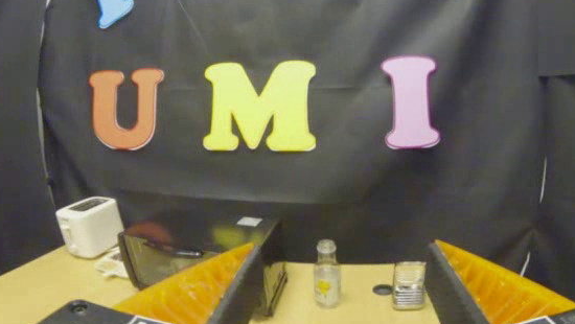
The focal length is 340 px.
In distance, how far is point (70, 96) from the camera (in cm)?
92.5

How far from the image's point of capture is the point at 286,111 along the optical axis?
38.01 inches

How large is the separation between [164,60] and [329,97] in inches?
20.92

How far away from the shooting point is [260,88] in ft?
3.19

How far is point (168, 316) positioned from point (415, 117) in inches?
35.34

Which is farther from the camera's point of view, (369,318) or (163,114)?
(163,114)

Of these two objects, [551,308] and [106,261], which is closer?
[551,308]

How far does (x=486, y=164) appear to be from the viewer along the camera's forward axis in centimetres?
85.0

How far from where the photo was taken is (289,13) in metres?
0.93

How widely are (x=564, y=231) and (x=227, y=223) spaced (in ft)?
2.98

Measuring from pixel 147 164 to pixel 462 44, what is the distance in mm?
1038

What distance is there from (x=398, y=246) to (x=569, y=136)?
618 millimetres

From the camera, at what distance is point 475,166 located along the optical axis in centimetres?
86.0

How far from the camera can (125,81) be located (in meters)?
0.96

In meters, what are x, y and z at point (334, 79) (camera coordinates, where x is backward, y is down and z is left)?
(-0.923, -0.266, -0.131)

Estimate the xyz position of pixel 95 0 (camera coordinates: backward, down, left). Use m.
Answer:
(-0.885, -0.586, 0.695)

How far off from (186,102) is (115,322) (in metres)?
0.96

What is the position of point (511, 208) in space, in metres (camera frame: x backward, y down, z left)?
(-0.845, 0.186, -0.671)

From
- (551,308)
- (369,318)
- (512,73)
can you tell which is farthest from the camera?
(512,73)

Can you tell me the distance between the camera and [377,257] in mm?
962

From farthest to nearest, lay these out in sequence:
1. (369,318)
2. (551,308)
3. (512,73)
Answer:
(512,73) > (369,318) > (551,308)

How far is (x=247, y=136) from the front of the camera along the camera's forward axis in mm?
995

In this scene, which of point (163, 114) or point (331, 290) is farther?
point (163, 114)
